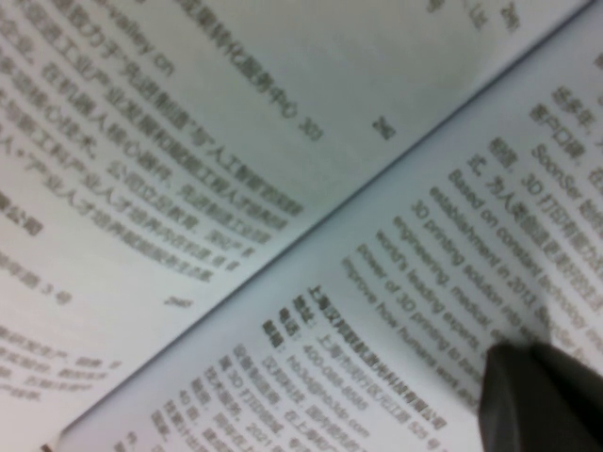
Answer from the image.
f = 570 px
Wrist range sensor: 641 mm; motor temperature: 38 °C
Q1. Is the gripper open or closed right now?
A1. Can't tell from this view

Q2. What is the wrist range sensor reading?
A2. 641 mm

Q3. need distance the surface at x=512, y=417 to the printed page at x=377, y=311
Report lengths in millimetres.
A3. 34 mm

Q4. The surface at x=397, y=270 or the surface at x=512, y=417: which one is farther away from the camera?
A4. the surface at x=397, y=270

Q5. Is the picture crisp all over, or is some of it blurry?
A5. Somewhat blurry, especially toward the edges

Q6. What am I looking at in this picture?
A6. It's a close-up of pale pages covered in printed Chinese and some English text, seen at a slant, with a dark shape at the lower right edge.

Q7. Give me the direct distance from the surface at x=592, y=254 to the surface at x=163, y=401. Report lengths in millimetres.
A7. 97 mm

